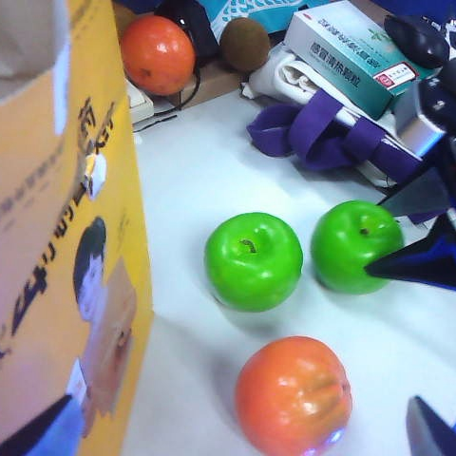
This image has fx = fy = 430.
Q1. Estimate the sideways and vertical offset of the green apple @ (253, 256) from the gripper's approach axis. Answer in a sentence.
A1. Go 0.6 inches left and 3.7 inches down.

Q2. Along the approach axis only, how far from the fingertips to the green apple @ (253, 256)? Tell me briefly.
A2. 8.2 inches along the approach axis.

